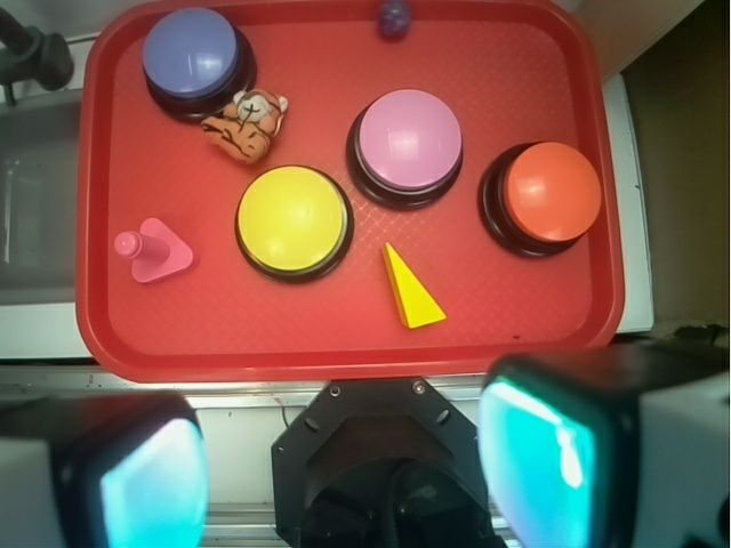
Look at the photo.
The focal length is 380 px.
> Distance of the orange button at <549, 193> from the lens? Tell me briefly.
0.256 m, roughly.
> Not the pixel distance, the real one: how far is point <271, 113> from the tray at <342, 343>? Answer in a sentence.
I get 0.176 m.
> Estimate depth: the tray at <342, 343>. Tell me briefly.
0.283 m.
